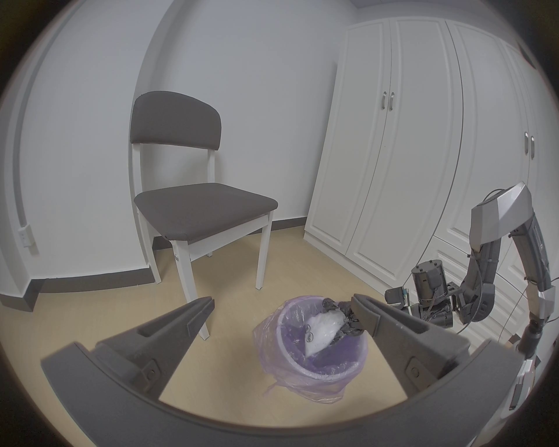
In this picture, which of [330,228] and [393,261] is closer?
[393,261]

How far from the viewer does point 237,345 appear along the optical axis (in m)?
0.428

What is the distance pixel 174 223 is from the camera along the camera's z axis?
0.854 feet

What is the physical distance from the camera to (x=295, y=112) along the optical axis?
3.010 feet

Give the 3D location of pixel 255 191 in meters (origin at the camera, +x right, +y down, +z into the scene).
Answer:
(-0.164, -0.234, 1.034)

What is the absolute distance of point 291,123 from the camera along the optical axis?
950 mm

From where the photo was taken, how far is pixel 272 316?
0.346 m

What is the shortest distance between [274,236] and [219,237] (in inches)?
34.09

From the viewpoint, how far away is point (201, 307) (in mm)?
74

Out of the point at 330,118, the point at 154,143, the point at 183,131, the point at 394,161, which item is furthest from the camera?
the point at 330,118

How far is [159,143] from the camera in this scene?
41.4cm

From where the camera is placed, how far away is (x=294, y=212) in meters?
1.360

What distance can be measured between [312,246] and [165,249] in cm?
103.4

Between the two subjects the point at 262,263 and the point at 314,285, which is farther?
the point at 314,285

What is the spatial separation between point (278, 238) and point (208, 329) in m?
0.821

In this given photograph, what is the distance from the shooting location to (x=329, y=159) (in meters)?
0.935

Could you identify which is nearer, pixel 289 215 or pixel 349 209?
pixel 349 209

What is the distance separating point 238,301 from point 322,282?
0.466 meters

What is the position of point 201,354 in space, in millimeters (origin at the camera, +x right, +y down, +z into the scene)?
(-253, 424, 364)

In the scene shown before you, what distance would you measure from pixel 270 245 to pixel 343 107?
106.0 cm

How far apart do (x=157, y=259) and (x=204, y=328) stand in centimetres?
56.0

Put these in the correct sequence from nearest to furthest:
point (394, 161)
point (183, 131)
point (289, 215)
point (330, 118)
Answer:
point (183, 131) < point (394, 161) < point (330, 118) < point (289, 215)

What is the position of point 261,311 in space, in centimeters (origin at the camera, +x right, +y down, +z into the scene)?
(-7.4, 36.5, 58.0)
